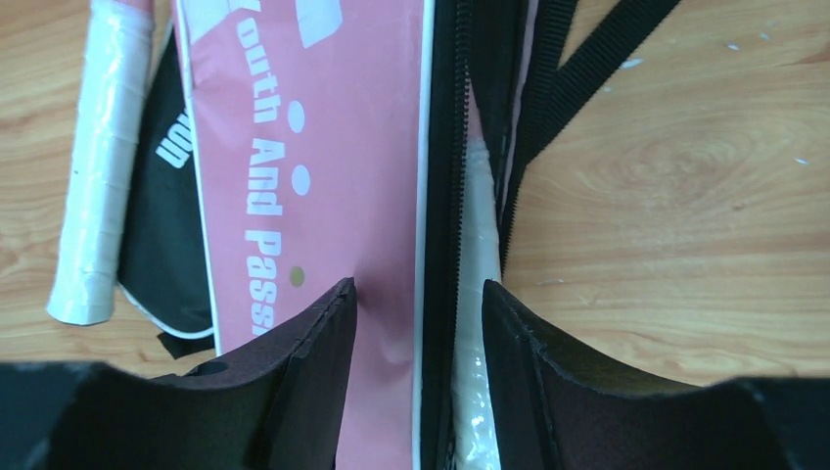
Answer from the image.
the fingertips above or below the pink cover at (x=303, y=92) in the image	below
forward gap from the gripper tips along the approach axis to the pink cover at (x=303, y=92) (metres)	0.061
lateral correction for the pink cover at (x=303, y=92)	left
